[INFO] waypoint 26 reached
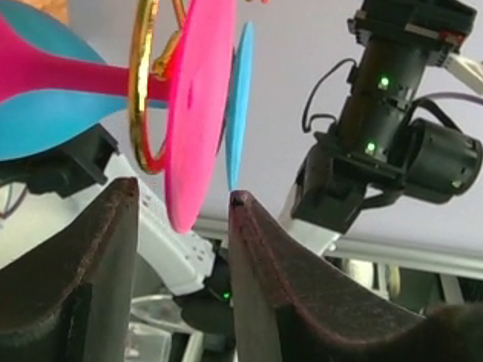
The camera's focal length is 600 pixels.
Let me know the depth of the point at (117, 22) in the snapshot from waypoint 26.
35.6 in
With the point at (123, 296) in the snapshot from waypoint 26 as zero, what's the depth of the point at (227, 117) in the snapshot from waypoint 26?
4.9 in
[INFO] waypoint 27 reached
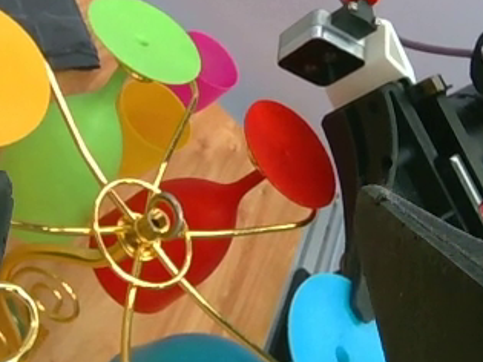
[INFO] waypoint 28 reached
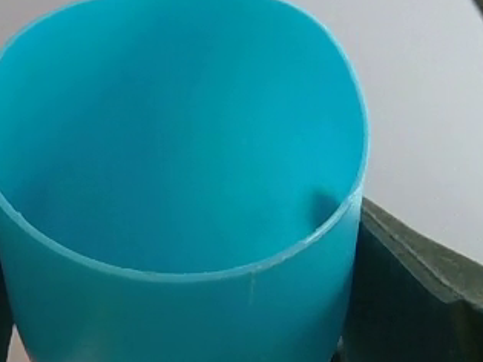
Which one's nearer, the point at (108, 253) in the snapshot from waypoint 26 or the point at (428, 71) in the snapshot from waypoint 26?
The point at (108, 253) in the snapshot from waypoint 26
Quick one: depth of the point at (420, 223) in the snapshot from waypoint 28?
36.2 in
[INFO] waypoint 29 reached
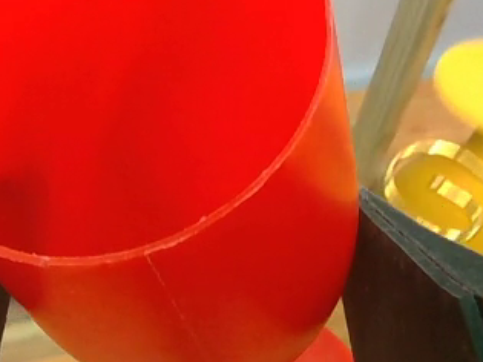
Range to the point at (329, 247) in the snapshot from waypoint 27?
38.0 in
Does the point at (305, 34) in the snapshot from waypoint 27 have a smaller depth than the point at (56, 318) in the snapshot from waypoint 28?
No
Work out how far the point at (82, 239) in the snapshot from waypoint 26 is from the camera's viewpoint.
3.9 in
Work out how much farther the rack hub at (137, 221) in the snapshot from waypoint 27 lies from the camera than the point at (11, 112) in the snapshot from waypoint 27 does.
2.1 in
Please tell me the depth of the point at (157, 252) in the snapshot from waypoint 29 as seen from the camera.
3.1 in
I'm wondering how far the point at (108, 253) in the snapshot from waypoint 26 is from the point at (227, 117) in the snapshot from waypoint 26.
5.9 in
